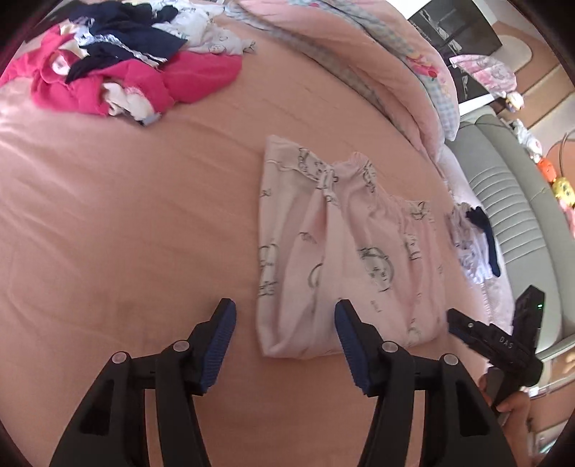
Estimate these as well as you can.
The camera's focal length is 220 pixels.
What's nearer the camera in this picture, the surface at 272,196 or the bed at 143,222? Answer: the bed at 143,222
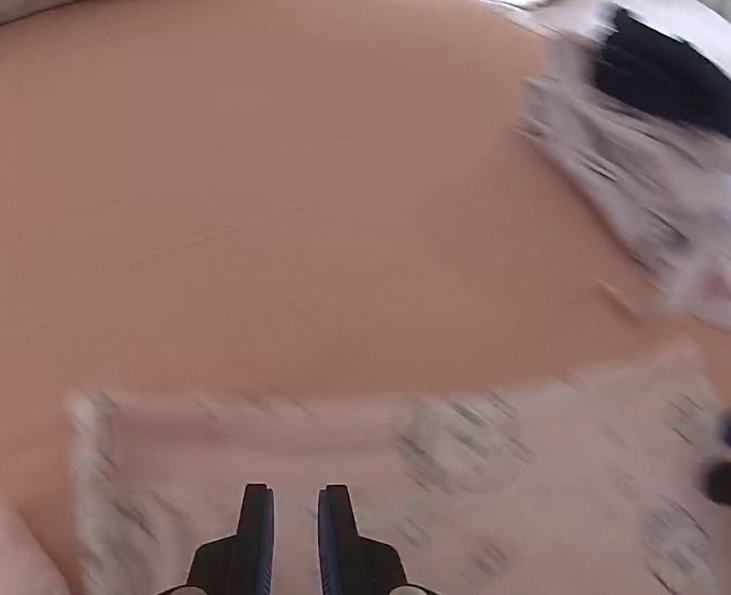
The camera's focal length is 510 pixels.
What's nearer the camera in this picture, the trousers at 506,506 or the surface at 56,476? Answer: the surface at 56,476
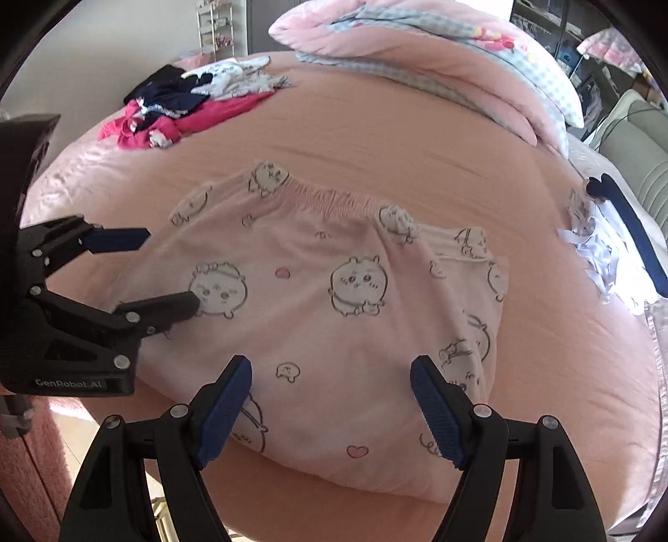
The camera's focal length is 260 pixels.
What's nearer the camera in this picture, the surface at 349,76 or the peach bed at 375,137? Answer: the peach bed at 375,137
